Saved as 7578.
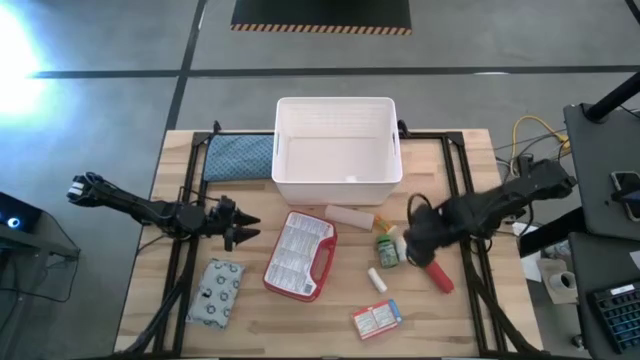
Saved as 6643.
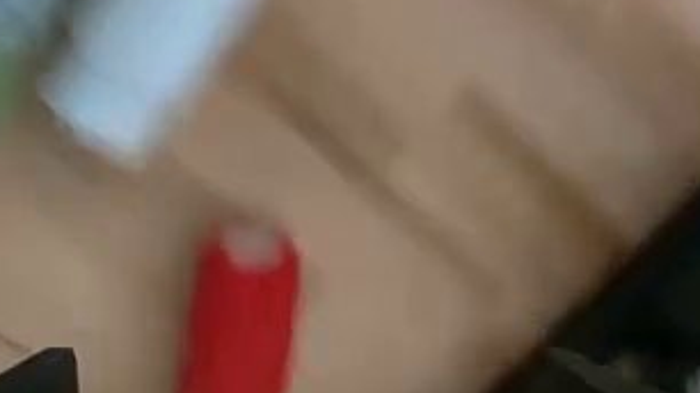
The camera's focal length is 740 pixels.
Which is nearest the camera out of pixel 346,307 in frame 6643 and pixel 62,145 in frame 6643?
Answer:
Pixel 62,145 in frame 6643.
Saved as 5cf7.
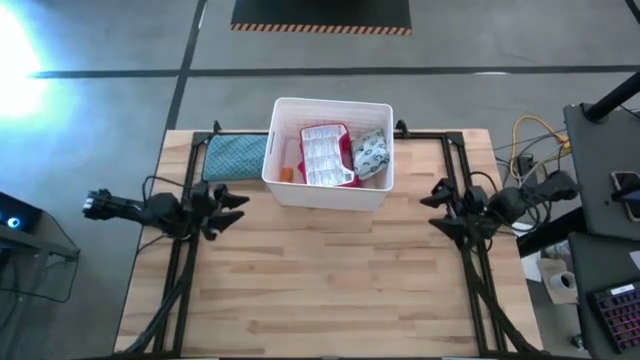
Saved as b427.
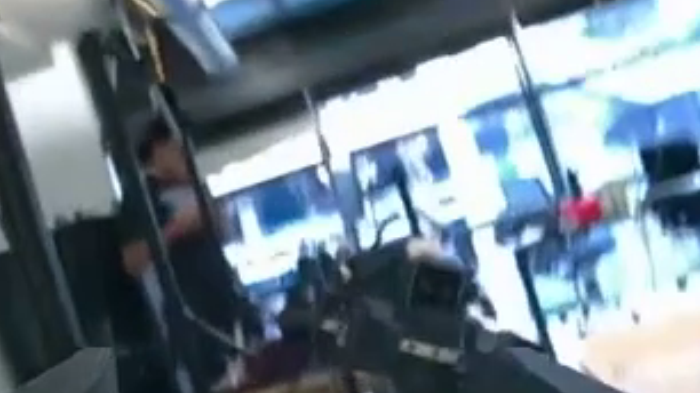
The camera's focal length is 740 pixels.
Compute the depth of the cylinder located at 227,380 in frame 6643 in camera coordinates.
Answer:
26.3 cm.
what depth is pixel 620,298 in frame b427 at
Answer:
408.0 cm.
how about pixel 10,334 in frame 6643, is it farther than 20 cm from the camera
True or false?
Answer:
True.
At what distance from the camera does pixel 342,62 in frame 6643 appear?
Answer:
25.1 cm.
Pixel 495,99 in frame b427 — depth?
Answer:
438.2 cm.
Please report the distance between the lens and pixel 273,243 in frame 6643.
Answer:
26.0 cm.
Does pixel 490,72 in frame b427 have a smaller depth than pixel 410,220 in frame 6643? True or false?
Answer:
False.
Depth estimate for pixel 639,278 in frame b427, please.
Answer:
408.4 cm.
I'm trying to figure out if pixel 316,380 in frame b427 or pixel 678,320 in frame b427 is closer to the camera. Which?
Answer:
Pixel 678,320 in frame b427.
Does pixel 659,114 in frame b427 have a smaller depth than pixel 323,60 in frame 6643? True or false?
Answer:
False.
